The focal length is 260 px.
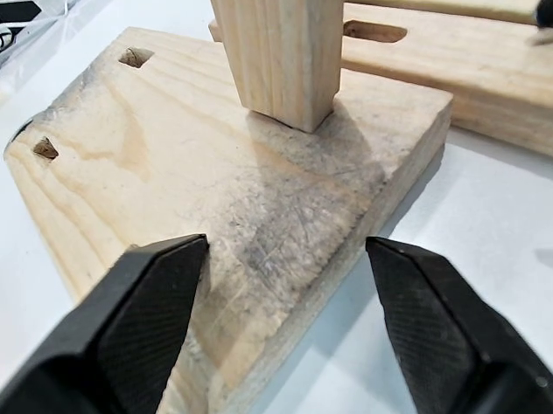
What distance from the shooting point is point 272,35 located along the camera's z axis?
9.1cm

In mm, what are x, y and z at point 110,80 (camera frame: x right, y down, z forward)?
(-112, -85, 188)

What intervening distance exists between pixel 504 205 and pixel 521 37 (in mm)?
77

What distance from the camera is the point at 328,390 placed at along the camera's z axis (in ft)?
0.308

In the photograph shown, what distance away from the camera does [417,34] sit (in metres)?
0.138

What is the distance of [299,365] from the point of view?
0.100 m

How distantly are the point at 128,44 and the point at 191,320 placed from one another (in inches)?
8.51

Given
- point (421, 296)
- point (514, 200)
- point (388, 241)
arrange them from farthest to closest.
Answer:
point (514, 200)
point (388, 241)
point (421, 296)

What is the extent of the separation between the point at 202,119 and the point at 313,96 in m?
0.062

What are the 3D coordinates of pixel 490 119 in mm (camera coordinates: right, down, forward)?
(95, -39, 118)

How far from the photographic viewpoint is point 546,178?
0.109 m

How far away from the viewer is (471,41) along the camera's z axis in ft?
0.411

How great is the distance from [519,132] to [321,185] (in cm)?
9.3

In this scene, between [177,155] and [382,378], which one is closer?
[382,378]

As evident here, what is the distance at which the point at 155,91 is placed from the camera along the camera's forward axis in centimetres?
16.5

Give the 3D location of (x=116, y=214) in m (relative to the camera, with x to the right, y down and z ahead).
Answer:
(-0.074, 0.004, 0.125)

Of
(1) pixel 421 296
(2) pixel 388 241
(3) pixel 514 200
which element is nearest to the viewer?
(1) pixel 421 296

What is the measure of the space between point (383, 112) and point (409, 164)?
0.024 metres

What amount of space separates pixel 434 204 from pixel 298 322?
82 millimetres

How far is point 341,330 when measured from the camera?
4.02 inches

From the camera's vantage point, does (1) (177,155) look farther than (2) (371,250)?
Yes

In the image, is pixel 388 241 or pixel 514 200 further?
pixel 514 200

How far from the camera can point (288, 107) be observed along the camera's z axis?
110 millimetres
